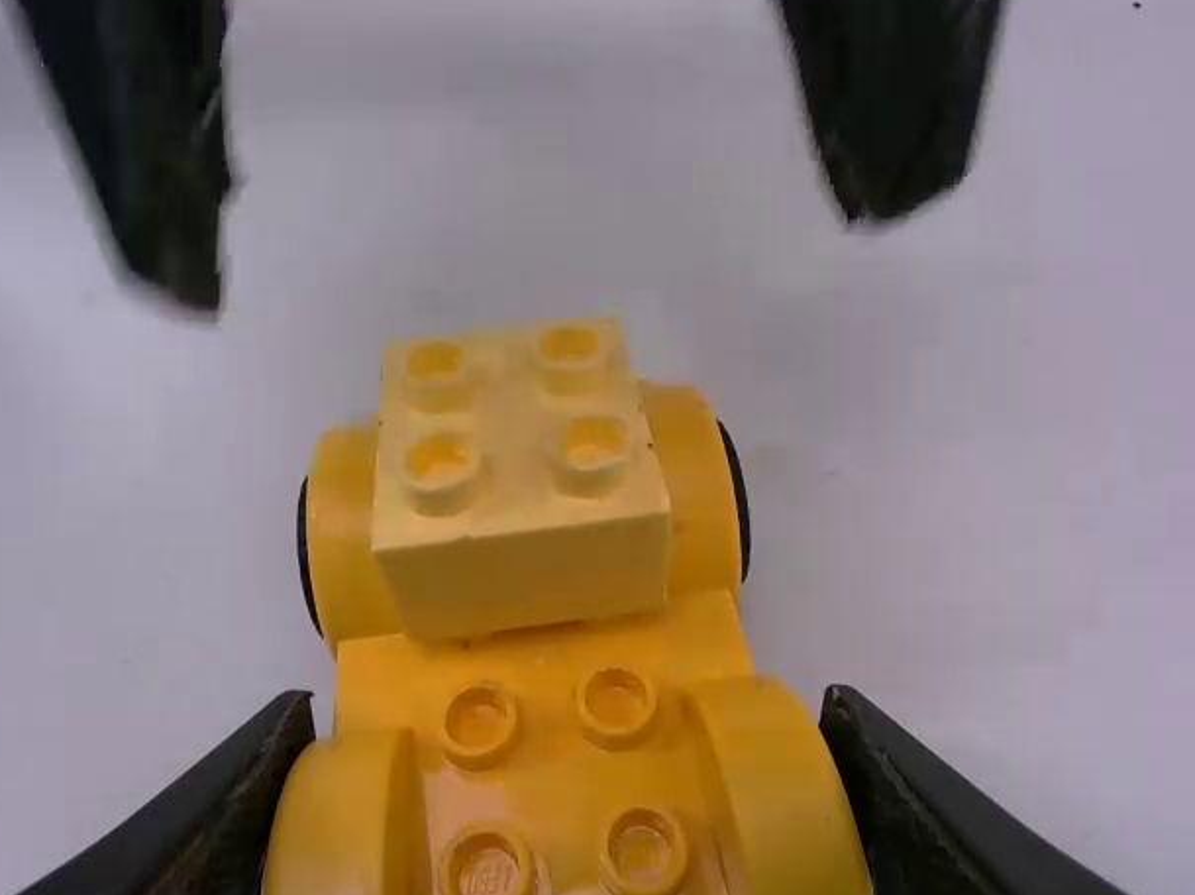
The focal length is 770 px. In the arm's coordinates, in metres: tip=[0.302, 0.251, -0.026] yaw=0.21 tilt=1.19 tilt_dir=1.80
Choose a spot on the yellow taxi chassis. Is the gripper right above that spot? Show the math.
Yellow taxi chassis: at (538, 660)
Where the gripper would land: (575, 734)
Gap right in the image ≈ -0.004 m
Gap up in the image ≈ 0.006 m
Image right, in the arm's axes = (cos(yaw), sin(yaw)) = (cos(0.21), sin(0.21)) = (0.978, 0.208)
Image up, in the arm's axes = (-sin(yaw), cos(yaw)) = (-0.208, 0.978)
Move = gap right × image right + gap up × image up = -0.004 × (0.978, 0.208) + 0.006 × (-0.208, 0.978) = (-0.005, 0.005) m
Target = tip + move = (0.302, 0.251) + (-0.005, 0.005) = (0.297, 0.256) m
Distance to move = √((-0.005)² + 0.005²) = 0.007 m
Lined up (within 0.02 m)? 0.007 < 0.02, so yes
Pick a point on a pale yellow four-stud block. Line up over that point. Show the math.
Pale yellow four-stud block: at (522, 564)
Where the gripper would land: (575, 734)
Gap right in the image ≈ -0.004 m
Gap up in the image ≈ 0.010 m
Image right, in the arm's axes = (cos(yaw), sin(yaw)) = (cos(0.21), sin(0.21)) = (0.978, 0.208)
Image up, in the arm's axes = (-sin(yaw), cos(yaw)) = (-0.208, 0.978)
Move = gap right × image right + gap up × image up = -0.004 × (0.978, 0.208) + 0.010 × (-0.208, 0.978) = (-0.006, 0.009) m
Target = tip + move = (0.302, 0.251) + (-0.006, 0.009) = (0.296, 0.260) m
Distance to move = √((-0.006)² + 0.009²) = 0.011 m
Lined up already (within 0.02 m)? 0.011 < 0.02, so yes
